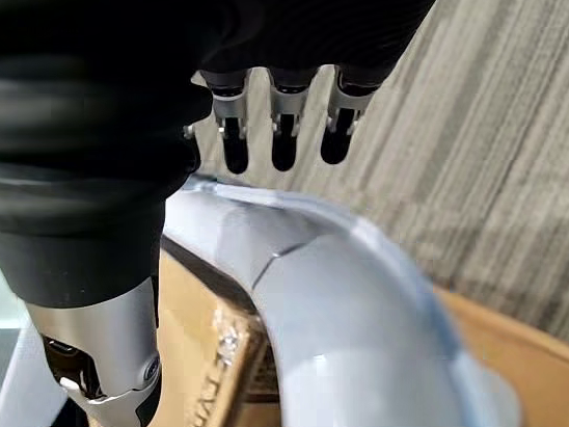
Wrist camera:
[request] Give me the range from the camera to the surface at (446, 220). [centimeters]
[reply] Maybe 47.7 centimeters.
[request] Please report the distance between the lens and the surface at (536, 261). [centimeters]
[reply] That's 39.6 centimeters.
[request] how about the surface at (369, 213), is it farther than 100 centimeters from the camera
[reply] No
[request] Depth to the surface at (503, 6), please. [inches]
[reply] About 19.5 inches from the camera.
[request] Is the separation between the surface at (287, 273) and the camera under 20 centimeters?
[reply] Yes
